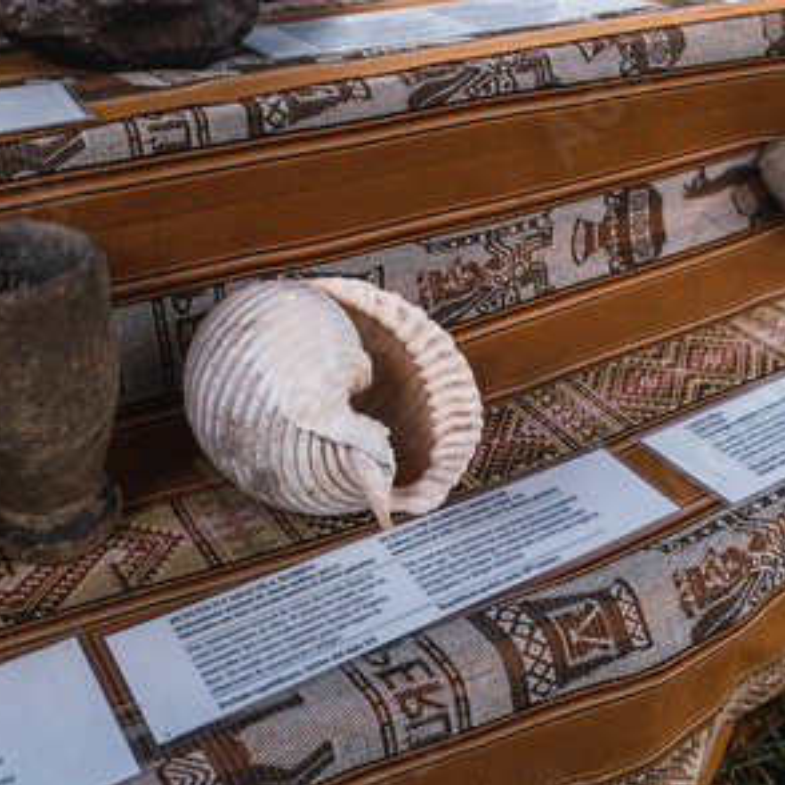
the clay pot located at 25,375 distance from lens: 0.56 metres
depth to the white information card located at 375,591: 0.65 metres
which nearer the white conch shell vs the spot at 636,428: the white conch shell
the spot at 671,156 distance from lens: 0.85 metres
